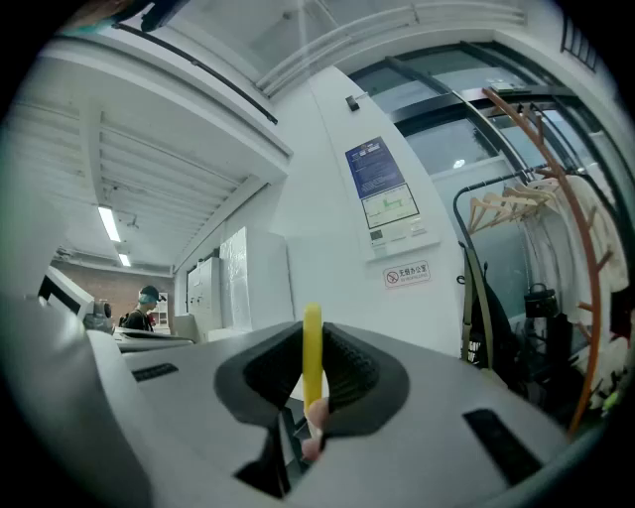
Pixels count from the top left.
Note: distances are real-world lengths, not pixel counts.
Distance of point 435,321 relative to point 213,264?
About 60.2 inches apart.
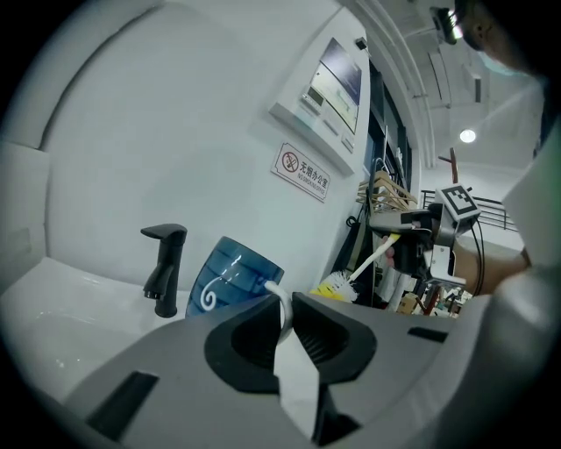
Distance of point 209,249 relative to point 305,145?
About 17.5 inches apart.
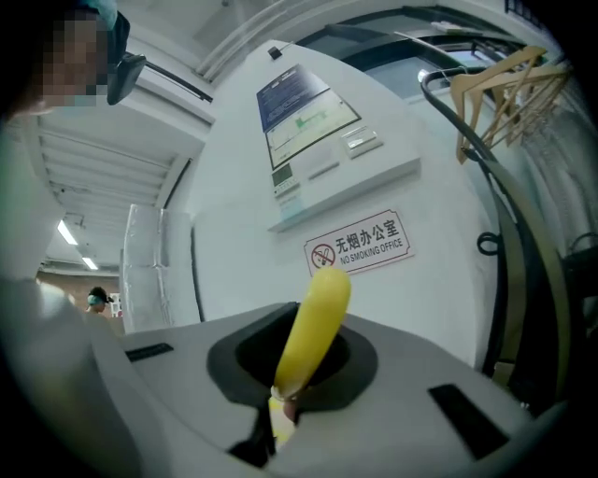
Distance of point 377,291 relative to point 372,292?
About 0.4 inches apart.
